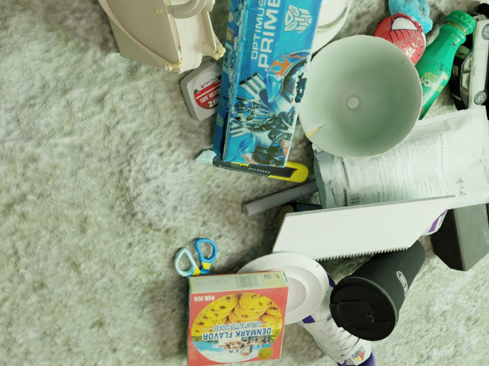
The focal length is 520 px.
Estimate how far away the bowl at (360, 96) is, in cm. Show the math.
Edges: (301, 100), (422, 99)
Physical span across the view ≈ 17.4 cm
Apparent span = √((422 - 301)² + (100 - 99)²) = 121 px
Distance from the camera = focal length · physical span / apparent span = 520 · 17.4 / 121 = 74.8 cm
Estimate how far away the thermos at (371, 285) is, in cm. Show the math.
Edges: (417, 240), (372, 340)
Physical span across the view ≈ 18.2 cm
Apparent span = √((417 - 372)² + (340 - 240)²) = 110 px
Distance from the camera = focal length · physical span / apparent span = 520 · 18.2 / 110 = 86.0 cm
